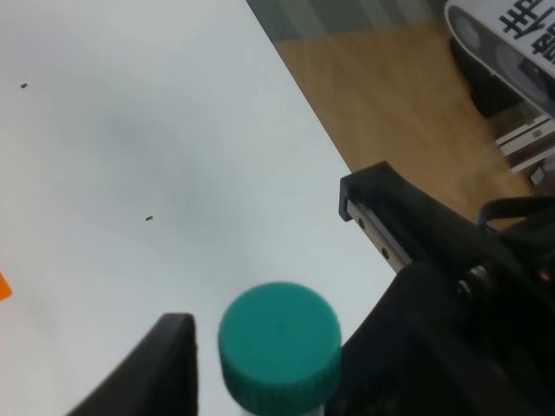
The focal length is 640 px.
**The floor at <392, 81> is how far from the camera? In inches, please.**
104.7

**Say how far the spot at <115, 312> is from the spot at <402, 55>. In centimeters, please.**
266.3

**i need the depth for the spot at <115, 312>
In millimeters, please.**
408

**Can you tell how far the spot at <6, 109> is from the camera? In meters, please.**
0.408

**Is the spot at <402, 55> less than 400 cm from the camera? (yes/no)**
Yes

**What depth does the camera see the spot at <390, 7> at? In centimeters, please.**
304.5

